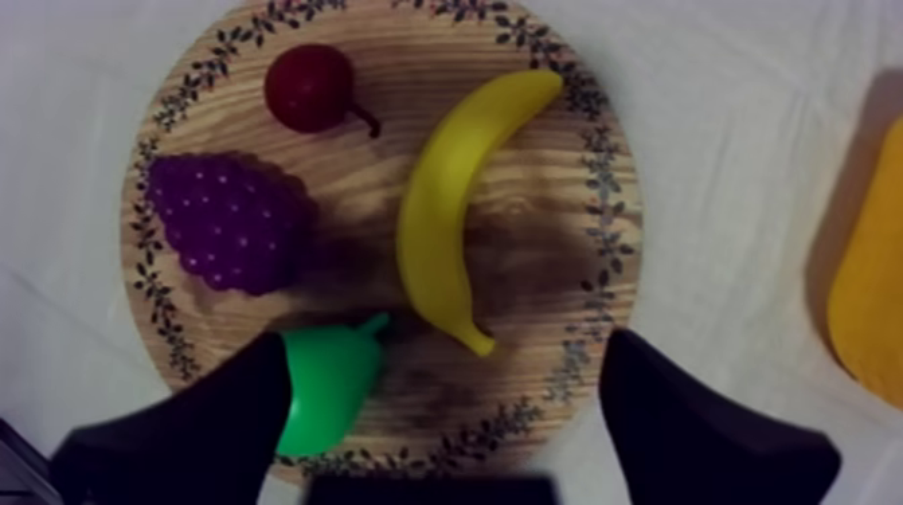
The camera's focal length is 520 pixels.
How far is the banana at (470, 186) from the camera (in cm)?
25.6
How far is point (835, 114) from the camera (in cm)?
27.2
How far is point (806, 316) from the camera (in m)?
0.28
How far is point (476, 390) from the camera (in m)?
0.28
